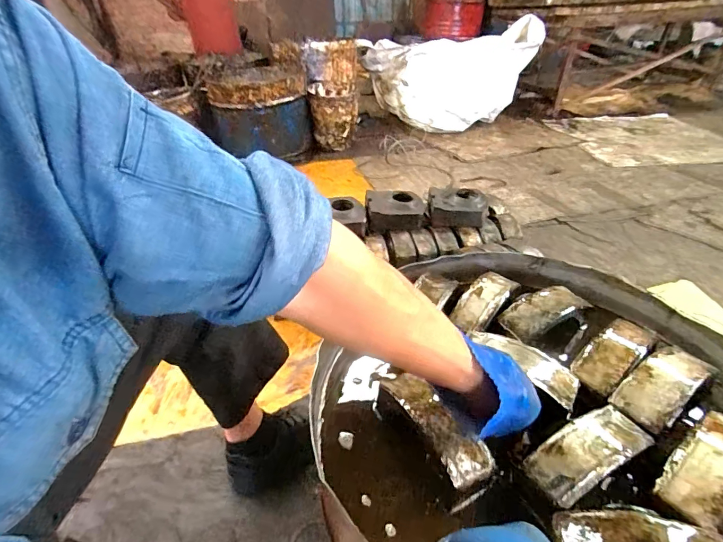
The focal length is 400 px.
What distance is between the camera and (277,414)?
838 millimetres

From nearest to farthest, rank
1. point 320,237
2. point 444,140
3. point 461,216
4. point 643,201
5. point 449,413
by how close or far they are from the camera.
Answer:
point 320,237
point 449,413
point 461,216
point 643,201
point 444,140

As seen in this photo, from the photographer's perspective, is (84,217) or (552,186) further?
(552,186)

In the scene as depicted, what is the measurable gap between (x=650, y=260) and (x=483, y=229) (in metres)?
0.693

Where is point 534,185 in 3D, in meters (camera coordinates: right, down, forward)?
(0.898, -0.444, 2.076)

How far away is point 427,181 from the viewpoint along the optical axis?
7.170ft

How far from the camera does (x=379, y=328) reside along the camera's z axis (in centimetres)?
34.7

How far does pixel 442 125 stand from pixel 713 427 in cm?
258.8

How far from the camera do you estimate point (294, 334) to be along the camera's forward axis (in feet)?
3.917

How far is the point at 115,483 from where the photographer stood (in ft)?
2.704

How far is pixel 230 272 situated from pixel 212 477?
738 millimetres

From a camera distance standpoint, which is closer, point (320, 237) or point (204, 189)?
point (204, 189)

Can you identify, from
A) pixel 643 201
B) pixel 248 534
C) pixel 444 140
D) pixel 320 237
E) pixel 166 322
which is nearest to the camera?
pixel 320 237

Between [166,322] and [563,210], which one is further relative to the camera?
[563,210]

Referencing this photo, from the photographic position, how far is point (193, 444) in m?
0.892

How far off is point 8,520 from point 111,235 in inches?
6.71

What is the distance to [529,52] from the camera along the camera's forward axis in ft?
7.798

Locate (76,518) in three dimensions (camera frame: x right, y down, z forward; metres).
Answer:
(-0.541, 0.470, 0.760)

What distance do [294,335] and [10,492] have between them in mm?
969

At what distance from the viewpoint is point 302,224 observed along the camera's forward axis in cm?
27.7

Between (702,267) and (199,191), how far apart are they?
1.796 m

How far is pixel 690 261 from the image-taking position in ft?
4.817

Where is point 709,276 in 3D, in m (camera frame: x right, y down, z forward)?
(1.223, 0.018, 1.407)
